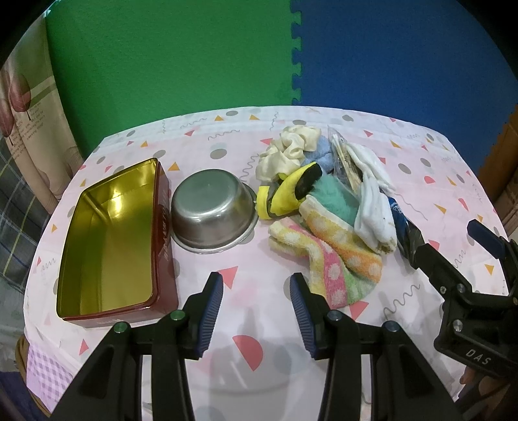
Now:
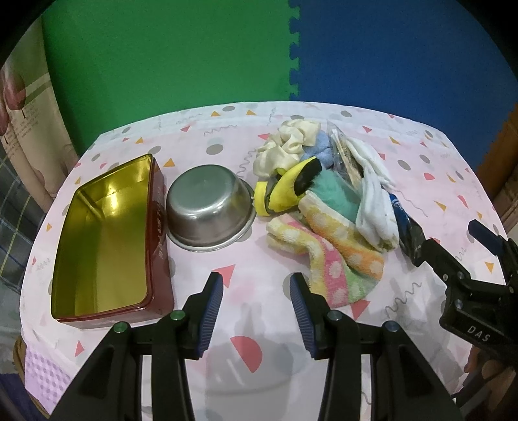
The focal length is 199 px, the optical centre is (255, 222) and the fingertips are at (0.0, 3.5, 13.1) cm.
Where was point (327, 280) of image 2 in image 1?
[326, 282]
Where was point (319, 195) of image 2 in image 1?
[319, 199]
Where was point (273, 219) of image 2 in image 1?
[275, 223]
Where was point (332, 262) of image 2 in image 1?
[331, 264]
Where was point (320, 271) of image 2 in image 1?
[320, 273]
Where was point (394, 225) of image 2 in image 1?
[392, 228]
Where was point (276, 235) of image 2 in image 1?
[277, 238]
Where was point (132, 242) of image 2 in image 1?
[136, 244]
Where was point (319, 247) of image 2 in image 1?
[318, 250]
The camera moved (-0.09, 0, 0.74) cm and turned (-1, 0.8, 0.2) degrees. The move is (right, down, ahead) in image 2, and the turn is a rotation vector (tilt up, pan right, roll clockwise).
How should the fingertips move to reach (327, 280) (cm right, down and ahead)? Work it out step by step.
Same point in image 1: (326, 282)
Lens distortion: small
Corrected for the turn = (326, 282) rotated by (1, -0.8, -0.2) degrees = (323, 278)
Disparity in x = 323 - 327 = -4 px, too small to triangulate
Depth by eye ≈ 16.8 cm
Right of the camera ≈ 6.6 cm
Down from the camera ≈ 5.3 cm
Offset = (right, down, depth) - fingertips = (6.6, 5.3, 16.8) - (0.0, 3.5, 13.1) = (6.6, 1.8, 3.7) cm
Would the fingertips close on that exact spot? no
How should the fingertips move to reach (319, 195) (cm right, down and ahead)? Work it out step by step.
Same point in image 1: (319, 199)
Lens distortion: small
Corrected for the turn = (319, 199) rotated by (1, -0.8, -0.2) degrees = (316, 195)
Disparity in x = 316 - 319 = -3 px, too small to triangulate
Depth by eye ≈ 20.1 cm
Right of the camera ≈ 6.7 cm
Down from the camera ≈ -2.9 cm
Offset = (right, down, depth) - fingertips = (6.7, -2.9, 20.1) - (0.0, 3.5, 13.1) = (6.7, -6.4, 7.0) cm
Would the fingertips close on that exact spot? no
